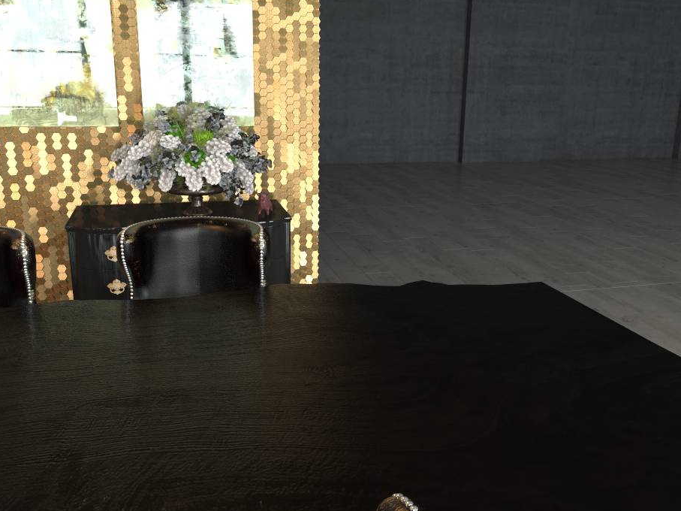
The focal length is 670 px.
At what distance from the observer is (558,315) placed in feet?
6.46

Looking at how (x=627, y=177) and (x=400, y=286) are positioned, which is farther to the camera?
(x=627, y=177)

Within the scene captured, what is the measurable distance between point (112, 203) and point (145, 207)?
0.26m

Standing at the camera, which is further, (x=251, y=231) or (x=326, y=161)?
(x=326, y=161)

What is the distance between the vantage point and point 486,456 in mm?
1242

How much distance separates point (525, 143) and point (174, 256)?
36.2ft

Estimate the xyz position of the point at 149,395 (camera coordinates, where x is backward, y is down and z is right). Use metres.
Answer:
(-1.46, 0.30, -0.42)

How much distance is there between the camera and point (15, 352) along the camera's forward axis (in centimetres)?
167

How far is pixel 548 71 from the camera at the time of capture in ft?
39.7

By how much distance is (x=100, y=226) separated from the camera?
3780 mm

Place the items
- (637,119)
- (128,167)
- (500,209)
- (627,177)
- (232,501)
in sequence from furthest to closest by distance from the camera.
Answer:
(637,119), (627,177), (500,209), (128,167), (232,501)

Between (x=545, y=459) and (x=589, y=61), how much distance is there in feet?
41.6

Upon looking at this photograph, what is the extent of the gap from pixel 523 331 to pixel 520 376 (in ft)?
0.95

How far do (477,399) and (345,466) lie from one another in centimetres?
39

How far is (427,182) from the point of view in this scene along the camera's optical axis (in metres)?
9.97

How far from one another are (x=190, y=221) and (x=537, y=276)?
3775 millimetres

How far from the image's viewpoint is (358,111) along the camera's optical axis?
1158 centimetres

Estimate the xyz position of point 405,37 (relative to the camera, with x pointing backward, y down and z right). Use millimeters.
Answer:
(-11439, -3765, 1116)

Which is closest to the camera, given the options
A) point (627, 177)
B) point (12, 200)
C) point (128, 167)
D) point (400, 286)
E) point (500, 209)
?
point (400, 286)

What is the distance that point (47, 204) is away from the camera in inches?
170

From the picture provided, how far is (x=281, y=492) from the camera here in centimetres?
113

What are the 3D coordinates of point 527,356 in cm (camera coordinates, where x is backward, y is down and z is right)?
(-168, 26, 47)

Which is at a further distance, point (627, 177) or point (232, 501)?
point (627, 177)
